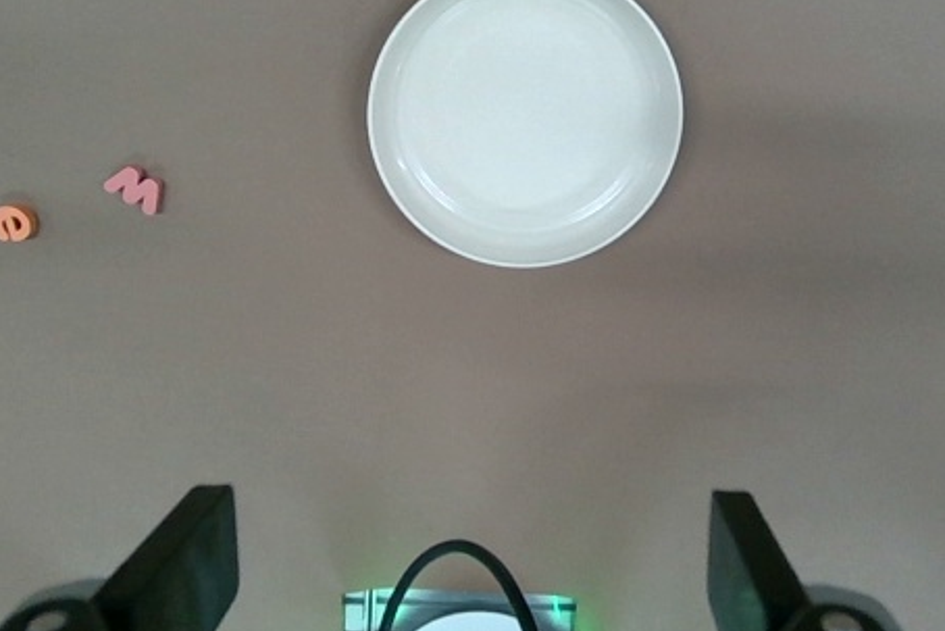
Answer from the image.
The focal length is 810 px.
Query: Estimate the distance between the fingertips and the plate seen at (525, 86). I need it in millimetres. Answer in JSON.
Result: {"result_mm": 382}
